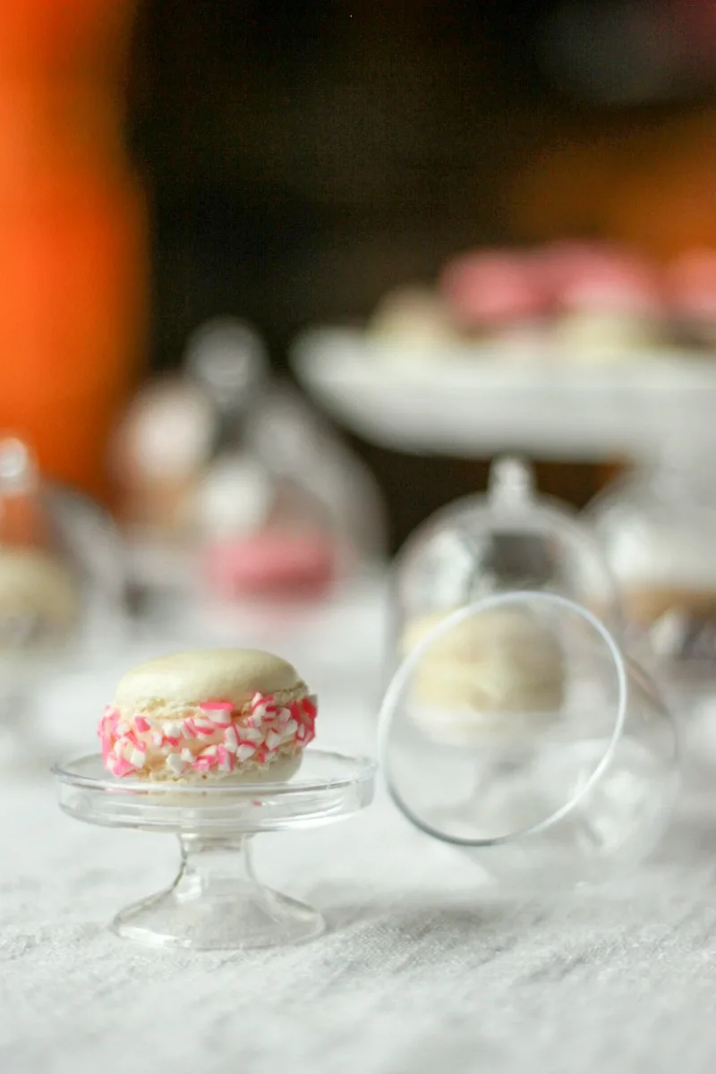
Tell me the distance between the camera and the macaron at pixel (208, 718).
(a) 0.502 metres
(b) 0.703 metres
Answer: a
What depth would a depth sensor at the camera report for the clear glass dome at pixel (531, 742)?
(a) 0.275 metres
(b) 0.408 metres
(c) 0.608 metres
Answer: c
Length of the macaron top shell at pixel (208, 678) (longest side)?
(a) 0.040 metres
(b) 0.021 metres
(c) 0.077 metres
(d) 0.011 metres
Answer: a
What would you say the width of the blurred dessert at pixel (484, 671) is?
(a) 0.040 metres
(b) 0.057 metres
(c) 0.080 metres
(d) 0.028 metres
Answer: a
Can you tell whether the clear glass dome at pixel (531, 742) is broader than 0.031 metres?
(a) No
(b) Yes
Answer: b
